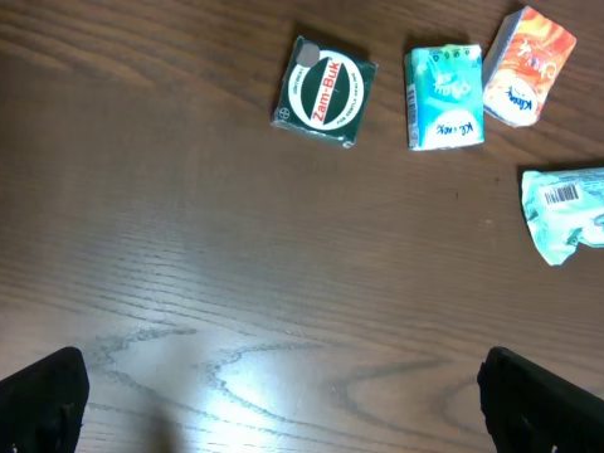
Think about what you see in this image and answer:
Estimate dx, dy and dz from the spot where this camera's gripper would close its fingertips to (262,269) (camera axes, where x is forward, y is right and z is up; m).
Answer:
(0.235, -0.026, -0.001)

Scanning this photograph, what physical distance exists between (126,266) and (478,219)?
0.294 m

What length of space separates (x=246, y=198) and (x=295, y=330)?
118 mm

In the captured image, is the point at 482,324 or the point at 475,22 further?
the point at 482,324

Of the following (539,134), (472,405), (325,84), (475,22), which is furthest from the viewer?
(472,405)

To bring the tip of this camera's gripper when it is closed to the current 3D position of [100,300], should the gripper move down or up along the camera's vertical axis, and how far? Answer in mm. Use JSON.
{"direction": "down", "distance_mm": 24}

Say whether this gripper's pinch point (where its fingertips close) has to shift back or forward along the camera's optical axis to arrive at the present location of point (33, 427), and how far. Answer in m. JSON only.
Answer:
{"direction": "back", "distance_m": 0.017}

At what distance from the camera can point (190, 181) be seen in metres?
0.311

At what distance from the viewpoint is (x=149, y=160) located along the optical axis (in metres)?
0.303

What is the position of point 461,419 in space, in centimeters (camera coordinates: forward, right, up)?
(38.2, 14.6, -17.8)

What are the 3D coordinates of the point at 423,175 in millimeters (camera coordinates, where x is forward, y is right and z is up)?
(344, 100, 42)

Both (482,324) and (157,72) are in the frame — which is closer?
(157,72)

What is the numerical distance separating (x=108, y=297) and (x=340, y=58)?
0.251 m

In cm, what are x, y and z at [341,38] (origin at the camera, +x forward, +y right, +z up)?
(31.7, 3.0, 14.5)

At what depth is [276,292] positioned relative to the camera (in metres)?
0.335

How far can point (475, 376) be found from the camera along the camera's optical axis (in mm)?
379

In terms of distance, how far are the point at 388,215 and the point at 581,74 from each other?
205 millimetres

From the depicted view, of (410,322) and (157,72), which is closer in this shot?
(157,72)

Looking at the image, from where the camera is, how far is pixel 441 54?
0.304 metres

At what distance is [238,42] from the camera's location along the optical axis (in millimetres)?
304

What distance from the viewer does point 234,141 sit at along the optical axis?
313 mm

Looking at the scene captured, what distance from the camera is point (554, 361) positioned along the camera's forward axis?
15.39 inches

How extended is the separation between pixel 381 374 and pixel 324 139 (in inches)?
8.26

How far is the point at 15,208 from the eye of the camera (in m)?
0.291

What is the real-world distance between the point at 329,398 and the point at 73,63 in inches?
13.20

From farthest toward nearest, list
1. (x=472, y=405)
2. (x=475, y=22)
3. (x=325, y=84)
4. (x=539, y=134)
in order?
1. (x=472, y=405)
2. (x=539, y=134)
3. (x=475, y=22)
4. (x=325, y=84)

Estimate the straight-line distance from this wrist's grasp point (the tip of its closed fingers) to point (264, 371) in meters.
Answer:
0.264
